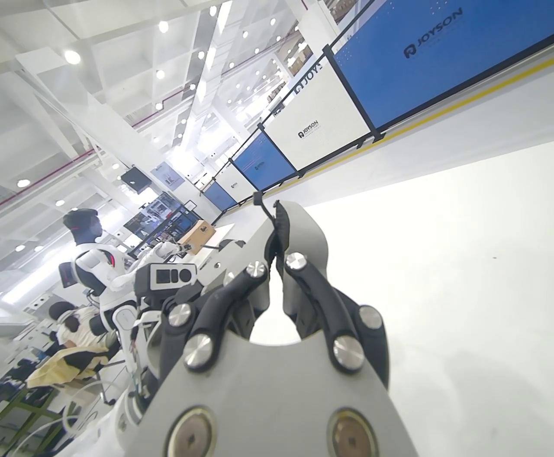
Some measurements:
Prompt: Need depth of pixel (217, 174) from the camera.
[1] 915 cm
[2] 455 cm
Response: [2] 455 cm

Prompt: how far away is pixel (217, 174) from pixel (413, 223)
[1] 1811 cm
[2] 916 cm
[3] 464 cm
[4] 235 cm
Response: [3] 464 cm

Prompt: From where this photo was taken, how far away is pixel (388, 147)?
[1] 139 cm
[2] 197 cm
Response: [2] 197 cm

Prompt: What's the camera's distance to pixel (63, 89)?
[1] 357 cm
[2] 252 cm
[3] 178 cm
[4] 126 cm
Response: [1] 357 cm

